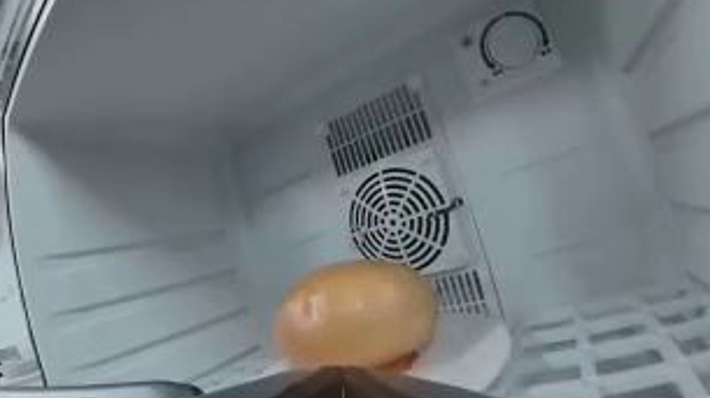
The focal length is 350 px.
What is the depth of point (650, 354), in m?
0.112
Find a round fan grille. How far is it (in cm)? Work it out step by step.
Position in the image: (396, 215)
Edge pixels: (351, 202), (447, 230)
Size in pixels = √((447 − 351)² + (230 − 202)²) = 100 px
Actual size ≈ 7.9 cm
Depth = focal length × actual size / size in pixels = 350 × 7.9 / 100 = 27.6 cm
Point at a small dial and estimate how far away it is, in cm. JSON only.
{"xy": [510, 45], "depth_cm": 21.8}
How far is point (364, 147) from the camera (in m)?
0.280
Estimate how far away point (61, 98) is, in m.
0.201
